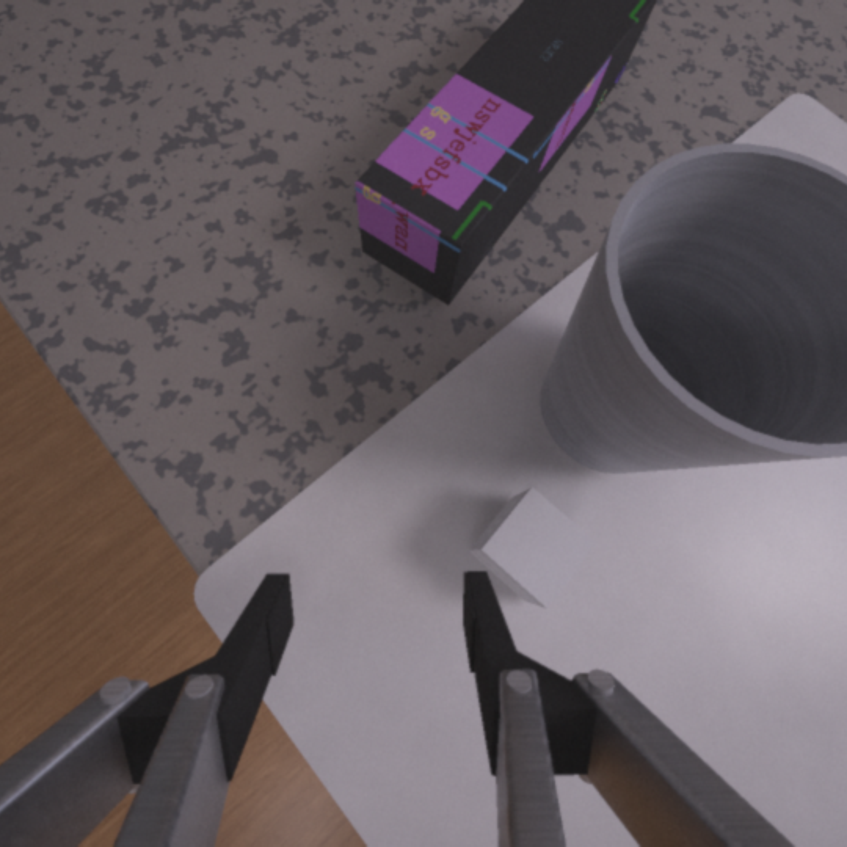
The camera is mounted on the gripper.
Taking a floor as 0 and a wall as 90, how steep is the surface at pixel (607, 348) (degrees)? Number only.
82

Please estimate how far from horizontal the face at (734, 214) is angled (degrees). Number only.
82

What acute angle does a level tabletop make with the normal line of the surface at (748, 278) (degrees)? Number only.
8

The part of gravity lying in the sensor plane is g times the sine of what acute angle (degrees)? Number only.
17

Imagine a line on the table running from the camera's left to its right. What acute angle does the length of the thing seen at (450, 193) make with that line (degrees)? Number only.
56

